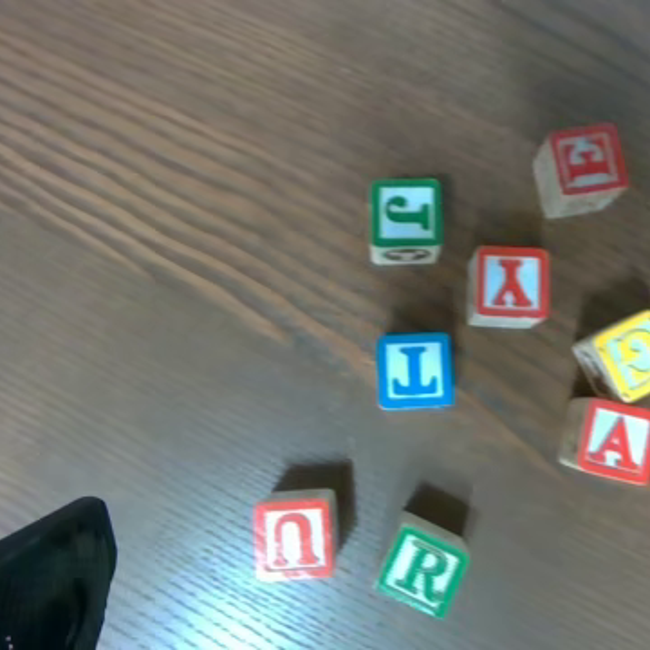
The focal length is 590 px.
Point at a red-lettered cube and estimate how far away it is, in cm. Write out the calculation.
Pixel: (508, 271)
Opposite edges: (468, 287), (547, 287)
Size in the image = 547 − 468 = 79 px
Physical size ≈ 3.3 cm
Depth = focal length × physical size / size in the image = 590 × 3.3 / 79 = 24.6 cm
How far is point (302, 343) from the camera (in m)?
0.27
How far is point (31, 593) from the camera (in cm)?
7.7
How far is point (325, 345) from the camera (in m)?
0.27
